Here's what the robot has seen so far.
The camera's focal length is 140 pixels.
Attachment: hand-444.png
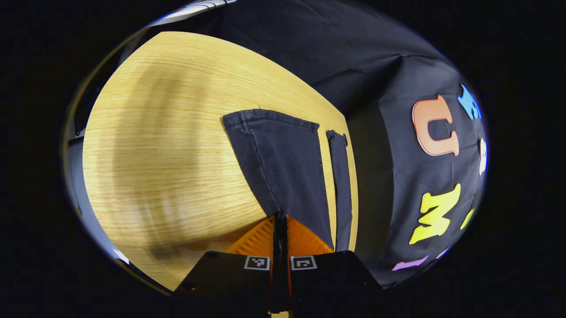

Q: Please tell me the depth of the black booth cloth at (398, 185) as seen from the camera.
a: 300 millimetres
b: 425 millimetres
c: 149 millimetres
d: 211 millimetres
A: b
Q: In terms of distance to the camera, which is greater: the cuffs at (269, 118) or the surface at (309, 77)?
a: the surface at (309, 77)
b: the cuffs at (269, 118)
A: a
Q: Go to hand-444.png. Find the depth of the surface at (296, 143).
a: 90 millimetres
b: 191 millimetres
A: b
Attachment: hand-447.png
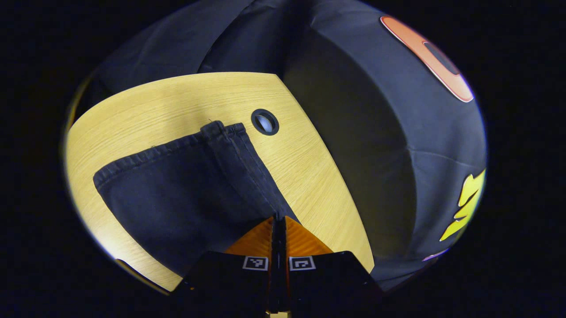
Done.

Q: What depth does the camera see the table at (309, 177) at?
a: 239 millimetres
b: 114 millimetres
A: a
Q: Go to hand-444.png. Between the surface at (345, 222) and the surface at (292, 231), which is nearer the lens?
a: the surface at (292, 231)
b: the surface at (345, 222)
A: a
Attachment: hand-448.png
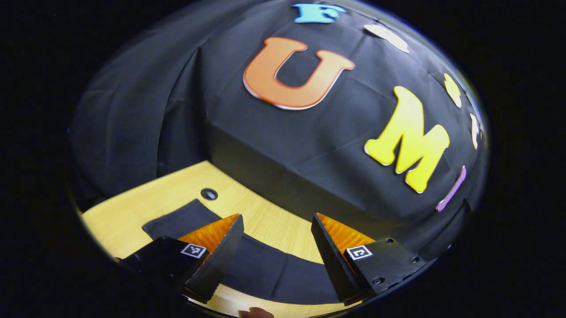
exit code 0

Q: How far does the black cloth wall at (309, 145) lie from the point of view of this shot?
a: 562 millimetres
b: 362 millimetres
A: b
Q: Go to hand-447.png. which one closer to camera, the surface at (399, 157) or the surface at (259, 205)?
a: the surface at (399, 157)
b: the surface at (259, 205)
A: b
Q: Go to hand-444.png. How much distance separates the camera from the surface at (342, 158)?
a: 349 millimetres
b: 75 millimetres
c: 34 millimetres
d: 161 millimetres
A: a
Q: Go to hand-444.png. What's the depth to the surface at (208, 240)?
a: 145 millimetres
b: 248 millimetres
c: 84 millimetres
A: c
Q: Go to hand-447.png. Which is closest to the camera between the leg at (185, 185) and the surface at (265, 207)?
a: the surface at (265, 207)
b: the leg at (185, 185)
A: b
